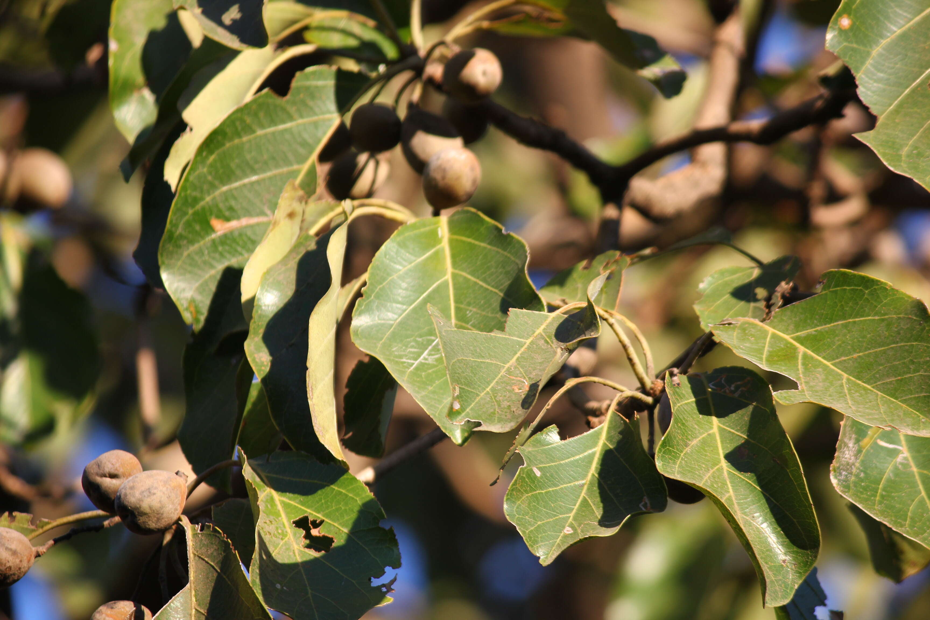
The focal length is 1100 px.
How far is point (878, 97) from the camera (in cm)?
35.2
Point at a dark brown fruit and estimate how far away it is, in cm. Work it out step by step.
Pixel: (152, 501)
Edges: (121, 518), (186, 481)
Apparent size = sqrt((186 - 121)^2 + (518 - 481)^2) = 75 px
Actual size: about 2.3 cm
Depth = focal length * actual size / apparent size = 1100 * 2.3 / 75 = 33.7 cm
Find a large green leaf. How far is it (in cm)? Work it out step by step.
Pixel: (245, 183)
Edges: (168, 291), (328, 68)
Apparent size = sqrt((328 - 168)^2 + (291 - 68)^2) = 274 px
Actual size: about 10.1 cm
Depth = focal length * actual size / apparent size = 1100 * 10.1 / 274 = 40.5 cm
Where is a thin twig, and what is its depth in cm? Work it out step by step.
Pixel: (401, 455)
Edges: (360, 480), (444, 431)
Apparent size = sqrt((444 - 360)^2 + (480 - 431)^2) = 97 px
Actual size: about 3.4 cm
Depth = focal length * actual size / apparent size = 1100 * 3.4 / 97 = 38.6 cm
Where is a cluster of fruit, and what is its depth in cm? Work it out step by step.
Pixel: (418, 137)
Edges: (327, 188), (502, 76)
Apparent size = sqrt((502 - 327)^2 + (188 - 76)^2) = 208 px
Actual size: about 8.0 cm
Depth = focal length * actual size / apparent size = 1100 * 8.0 / 208 = 42.3 cm
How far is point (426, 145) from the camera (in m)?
0.424
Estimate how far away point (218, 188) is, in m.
0.403
